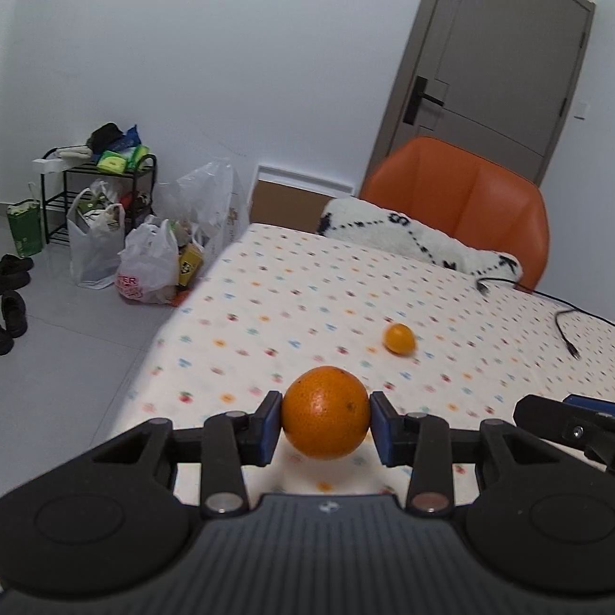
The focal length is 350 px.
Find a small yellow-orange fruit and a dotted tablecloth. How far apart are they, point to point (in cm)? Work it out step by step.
Small yellow-orange fruit: at (399, 338), depth ~ 27.8 cm
Dotted tablecloth: at (284, 303), depth ~ 30.2 cm
Offset across the image ~ 9.9 cm
Depth offset = 30.2 - 27.8 = 2.4 cm
Total distance = sqrt(offset across the image**2 + depth offset**2) = sqrt(9.9**2 + 2.4**2) = 10.2 cm
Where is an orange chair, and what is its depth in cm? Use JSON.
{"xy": [469, 199], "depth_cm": 80.8}
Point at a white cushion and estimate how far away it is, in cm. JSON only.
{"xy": [407, 237], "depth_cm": 73.4}
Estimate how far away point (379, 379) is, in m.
0.256
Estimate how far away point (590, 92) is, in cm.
107.0
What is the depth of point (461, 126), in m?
1.378
